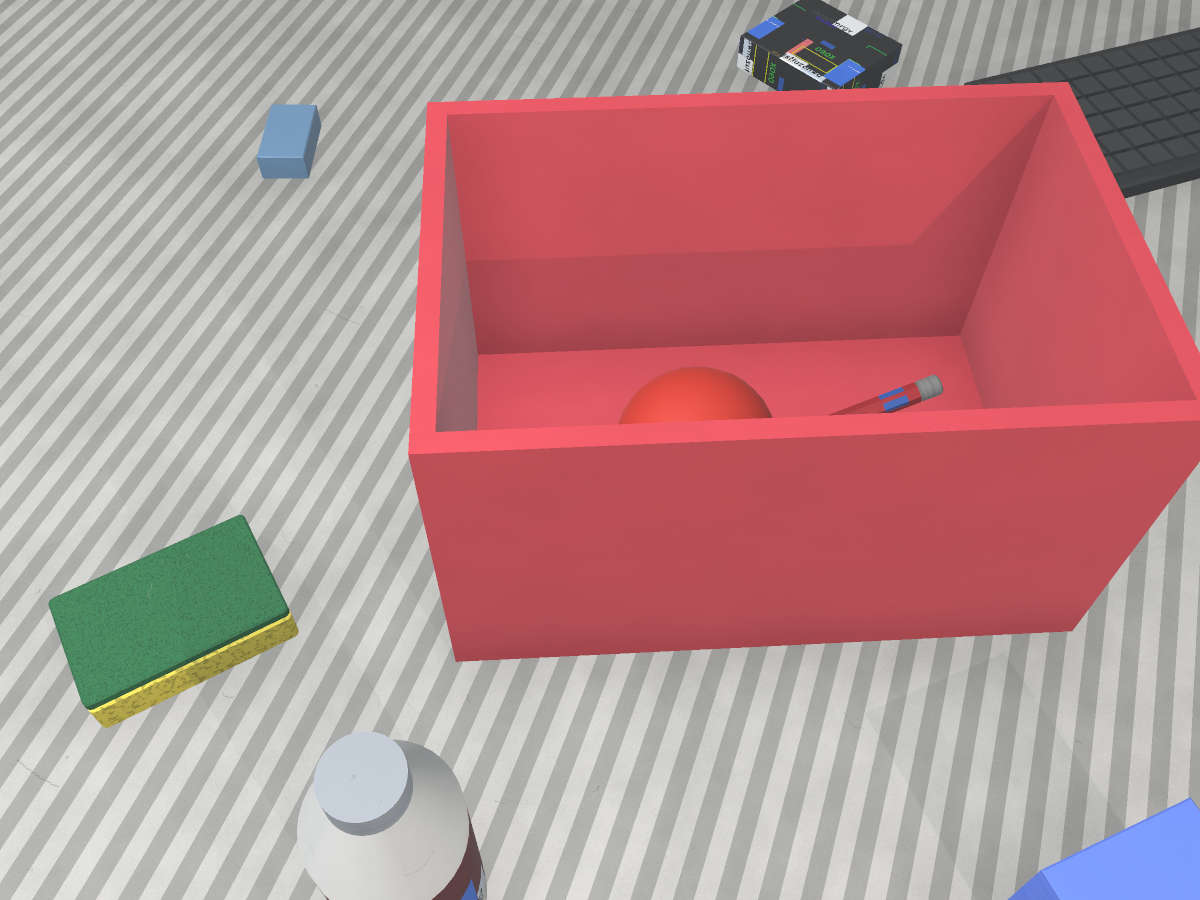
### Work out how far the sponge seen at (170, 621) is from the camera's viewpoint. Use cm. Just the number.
52.0

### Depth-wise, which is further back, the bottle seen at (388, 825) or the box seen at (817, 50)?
box

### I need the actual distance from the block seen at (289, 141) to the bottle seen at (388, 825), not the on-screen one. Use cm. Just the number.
51.1

